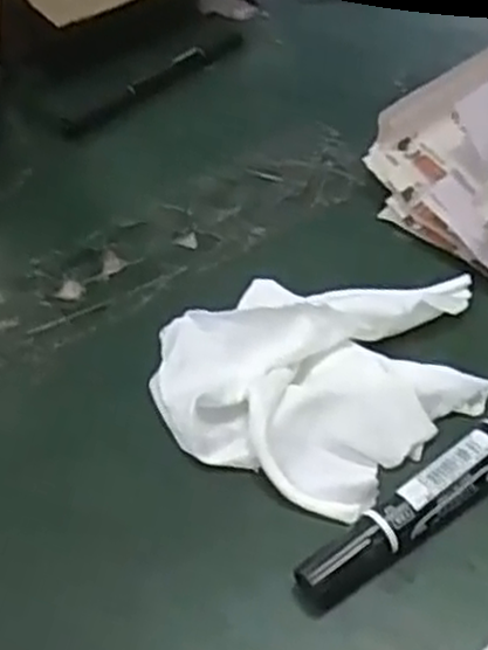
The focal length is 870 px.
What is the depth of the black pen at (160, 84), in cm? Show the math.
Edges: (61, 133), (241, 34)
True size across the view ≈ 12.4 cm
Size in the image = √((241 - 61)² + (133 - 34)²) = 205 px
Depth = focal length × true size / size in the image = 870 × 12.4 / 205 = 52.6 cm
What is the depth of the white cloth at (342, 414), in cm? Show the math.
Edges: (148, 387), (487, 387)
True size across the view ≈ 14.2 cm
Size in the image = 487 - 148 = 339 px
Depth = focal length × true size / size in the image = 870 × 14.2 / 339 = 36.4 cm
